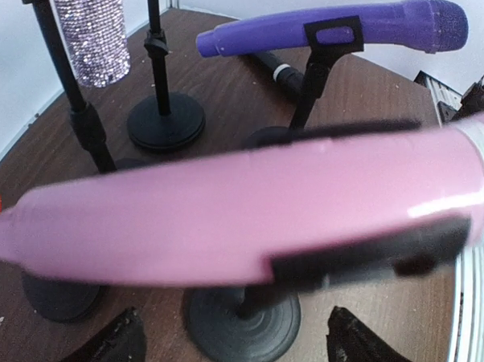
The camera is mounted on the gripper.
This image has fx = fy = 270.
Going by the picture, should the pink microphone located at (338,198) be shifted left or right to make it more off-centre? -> Right
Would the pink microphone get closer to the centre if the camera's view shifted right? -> Yes
